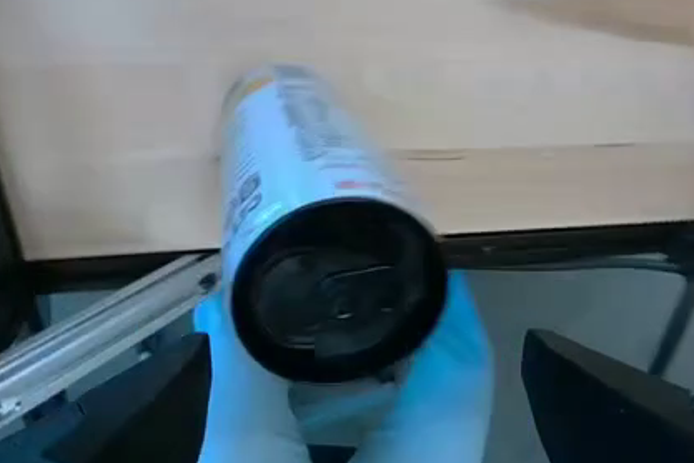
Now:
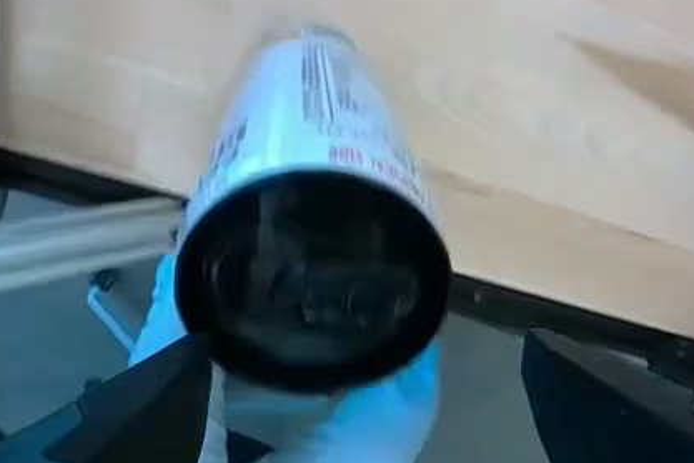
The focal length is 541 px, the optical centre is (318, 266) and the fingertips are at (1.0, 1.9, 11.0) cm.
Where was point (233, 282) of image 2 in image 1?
[276, 307]
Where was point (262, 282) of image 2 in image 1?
[298, 301]
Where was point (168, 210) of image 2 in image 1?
[190, 266]
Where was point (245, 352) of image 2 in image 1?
[300, 360]
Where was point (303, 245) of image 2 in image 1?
[325, 263]
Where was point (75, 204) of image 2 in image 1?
[111, 288]
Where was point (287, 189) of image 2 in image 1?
[304, 222]
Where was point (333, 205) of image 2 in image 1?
[342, 224]
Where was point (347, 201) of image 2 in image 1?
[352, 219]
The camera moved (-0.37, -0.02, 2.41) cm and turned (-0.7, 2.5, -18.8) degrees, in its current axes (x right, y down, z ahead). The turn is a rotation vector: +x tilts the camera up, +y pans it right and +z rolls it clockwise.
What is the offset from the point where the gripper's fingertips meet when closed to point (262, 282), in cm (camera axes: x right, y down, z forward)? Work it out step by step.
Match in image 1: (298, 301)
Lens distortion: small
Without the rotation = (298, 301) rotated by (0.7, -2.5, 18.8) degrees = (266, 282)
Parallax in x = 266 - 262 = 4 px, too small to triangulate
Depth by eye ≈ 11.3 cm
Right of the camera = (x - centre x) * depth / focal length = (262 - 318) * 11.3 / 541 = -1.2 cm
Down from the camera = (y - centre y) * depth / focal length = (282 - 266) * 11.3 / 541 = 0.3 cm
Offset = (right, down, depth) - fingertips = (-1.2, 0.3, 11.3) - (1.0, 1.9, 11.0) = (-2.2, -1.6, 0.3) cm
Would closing now pinch that exact spot? maybe
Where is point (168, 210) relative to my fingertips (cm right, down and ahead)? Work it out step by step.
Match in image 1: (190, 266)
Lens distortion: small
Without the rotation = (190, 266) rotated by (0.7, -2.5, 18.8) degrees = (173, 214)
Parallax in x = 173 - 168 = 5 px, too small to triangulate
Depth by eye ≈ 25.9 cm
Right of the camera = (x - centre x) * depth / focal length = (168 - 318) * 25.9 / 541 = -7.2 cm
Down from the camera = (y - centre y) * depth / focal length = (210 - 266) * 25.9 / 541 = -2.7 cm
Offset = (right, down, depth) - fingertips = (-7.2, -2.7, 25.9) - (1.0, 1.9, 11.0) = (-8.2, -4.6, 14.9) cm
Would closing now pinch that exact spot? no
